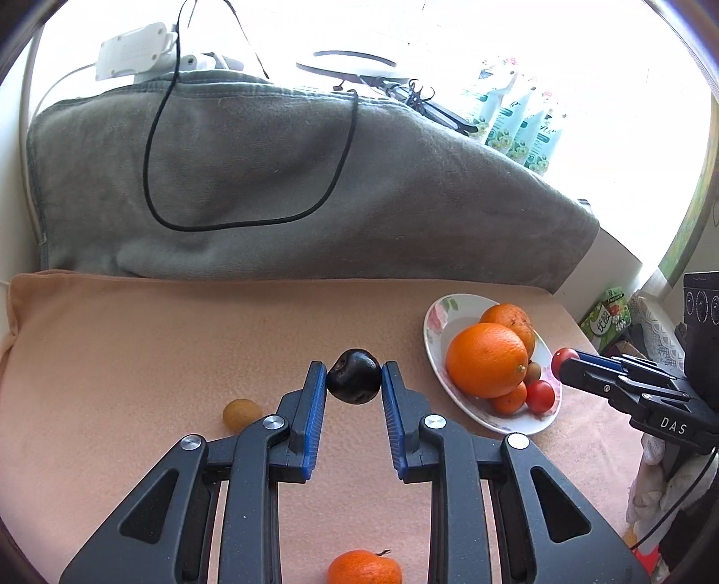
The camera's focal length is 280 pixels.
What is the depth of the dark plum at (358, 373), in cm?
12.2
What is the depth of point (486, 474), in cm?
6.3
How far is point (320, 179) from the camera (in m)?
0.213
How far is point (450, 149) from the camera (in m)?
0.221
